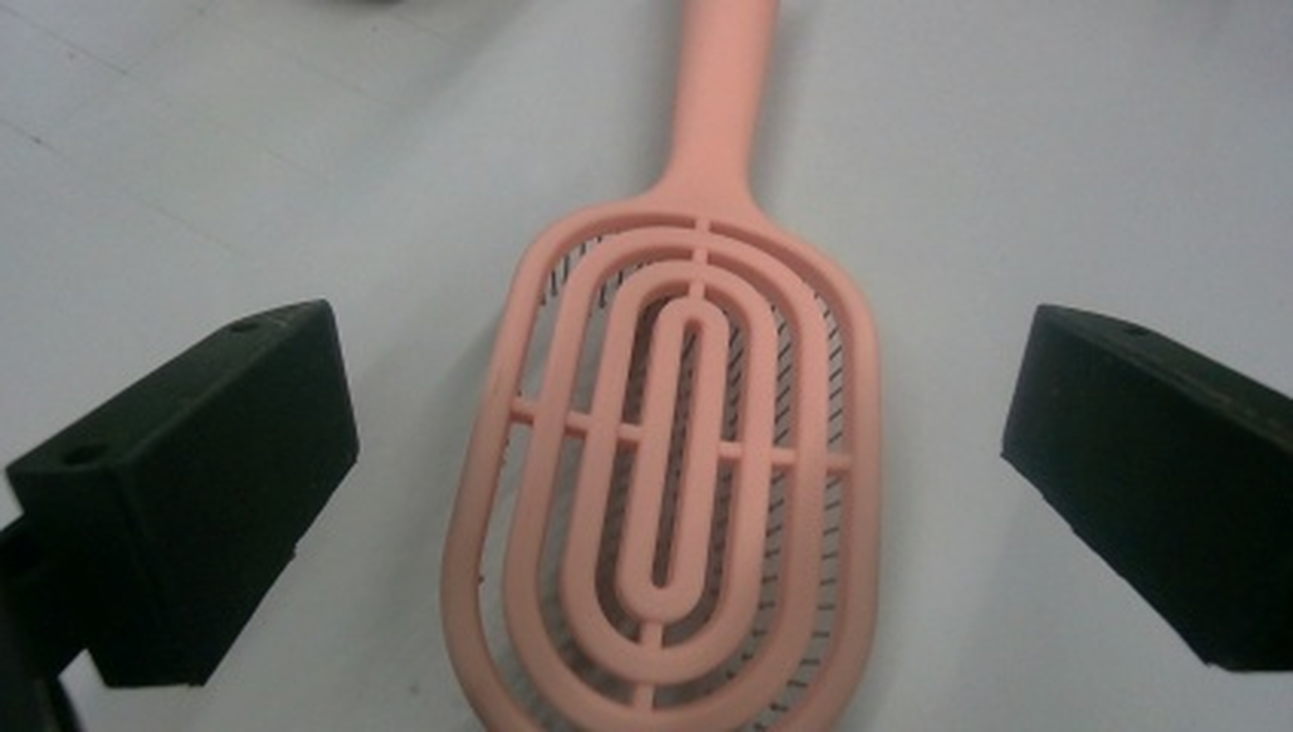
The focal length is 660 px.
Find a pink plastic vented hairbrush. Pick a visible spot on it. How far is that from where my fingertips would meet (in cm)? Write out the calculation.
Where the fingertips would meet: at (676, 337), depth ≈ 10.8 cm
Pink plastic vented hairbrush: at (657, 581), depth ≈ 12.1 cm
Ahead = object depth - fingertip depth = 12.1 - 10.8 = 1.3 cm
Right of the fingertips ≈ -0.3 cm
Down from the fingertips ≈ 4.4 cm
Straight-line distance = √(ahead² + right² + down²) = √(1.3² + (-0.3)² + 4.4²) = 4.6 cm
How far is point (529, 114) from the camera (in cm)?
19.2
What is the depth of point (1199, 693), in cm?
14.0
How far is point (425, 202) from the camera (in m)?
0.18
